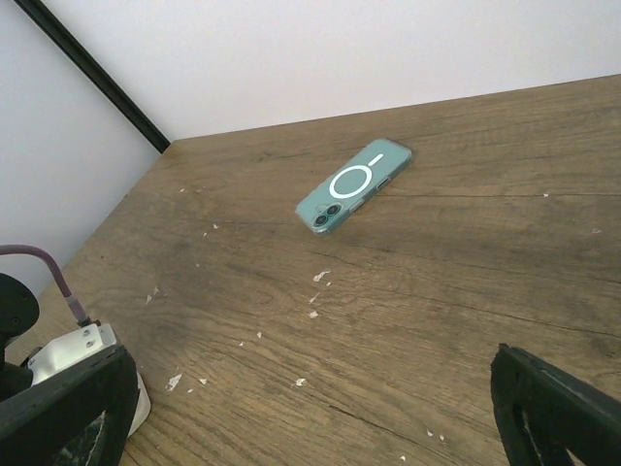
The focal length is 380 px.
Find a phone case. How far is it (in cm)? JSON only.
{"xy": [328, 206], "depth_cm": 45.7}
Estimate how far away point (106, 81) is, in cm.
82.9
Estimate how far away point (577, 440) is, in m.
0.06
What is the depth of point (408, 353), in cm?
30.4
